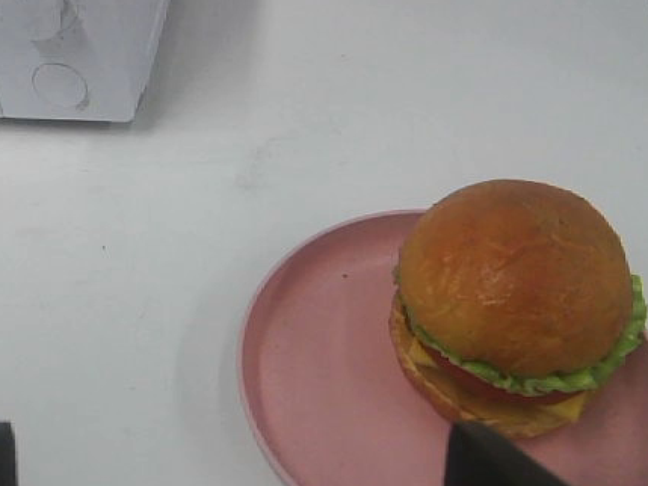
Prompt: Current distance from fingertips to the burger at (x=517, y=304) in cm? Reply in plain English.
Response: From the end effector fingertips to the burger at (x=517, y=304) it is 24.2 cm.

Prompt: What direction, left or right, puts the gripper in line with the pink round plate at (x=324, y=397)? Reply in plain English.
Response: Compared with the jaws, the pink round plate at (x=324, y=397) is off to the right.

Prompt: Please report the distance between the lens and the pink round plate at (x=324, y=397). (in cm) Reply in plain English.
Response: From the lens, the pink round plate at (x=324, y=397) is about 39.4 cm away.

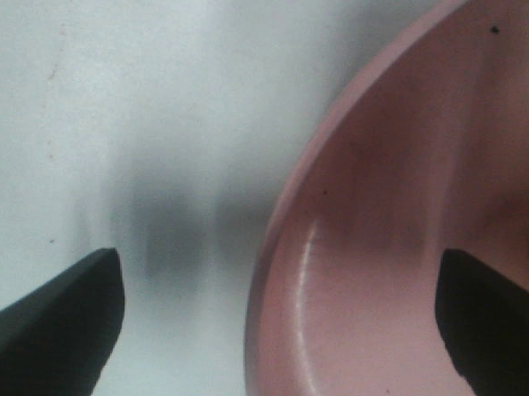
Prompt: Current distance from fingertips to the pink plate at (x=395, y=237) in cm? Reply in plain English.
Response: From the end effector fingertips to the pink plate at (x=395, y=237) it is 3.9 cm.

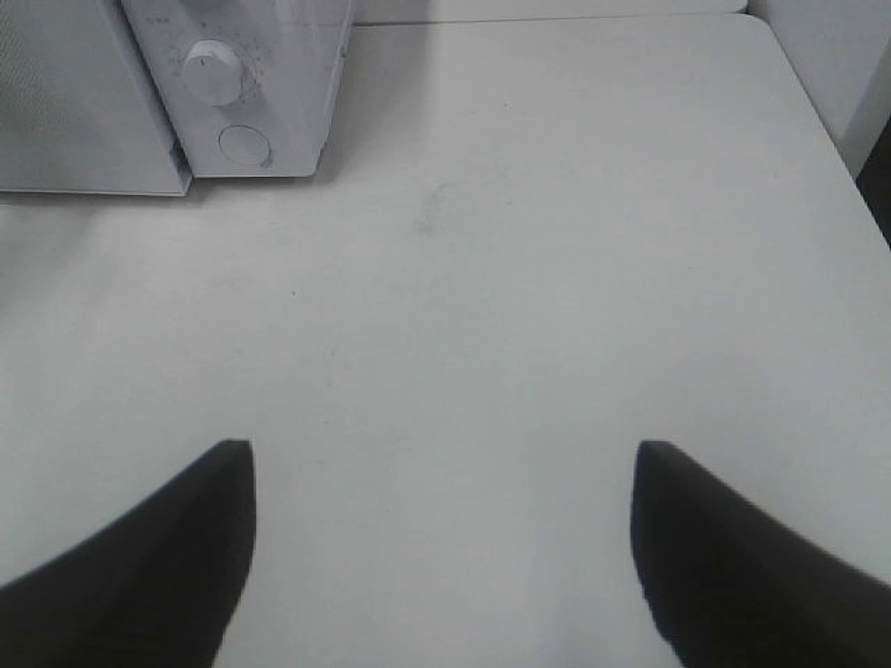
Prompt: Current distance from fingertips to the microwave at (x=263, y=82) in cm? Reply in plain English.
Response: From the end effector fingertips to the microwave at (x=263, y=82) it is 39.8 cm.

